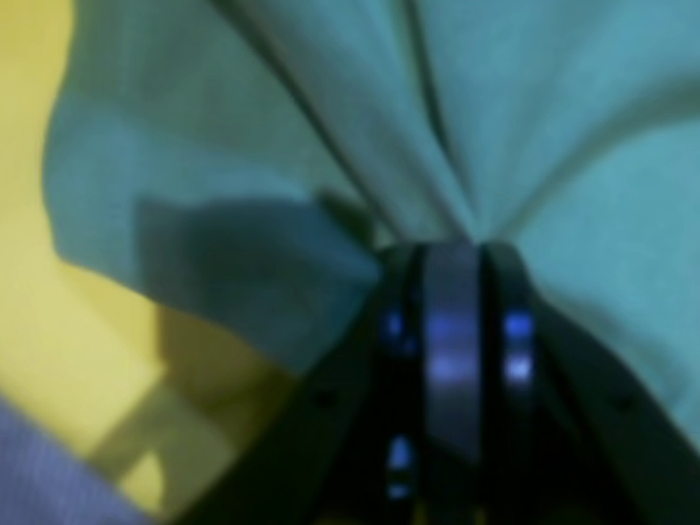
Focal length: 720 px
A string stretched from point (168, 229) to the shirt fabric at (570, 41) would measure 8 cm.
Of point (168, 3) and point (187, 391), the one nearer the lens is point (168, 3).
Point (168, 229) appears at a camera distance of 13 cm.
The shirt fabric at (570, 41) has a depth from the camera of 13 cm.
The picture puts point (108, 1) at a depth of 13 cm.
The distance between the lens and point (210, 130) is 13 cm.
